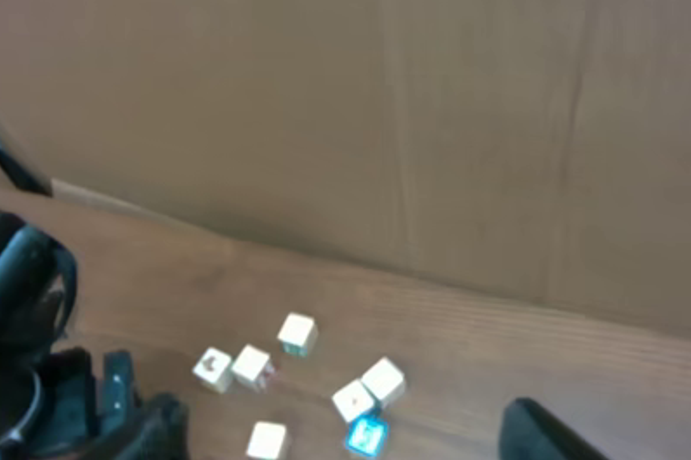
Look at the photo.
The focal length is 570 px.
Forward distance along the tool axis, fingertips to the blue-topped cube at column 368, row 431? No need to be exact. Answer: 31 cm.
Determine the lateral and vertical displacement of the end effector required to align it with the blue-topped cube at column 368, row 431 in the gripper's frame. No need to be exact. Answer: Right 1 cm, down 31 cm.
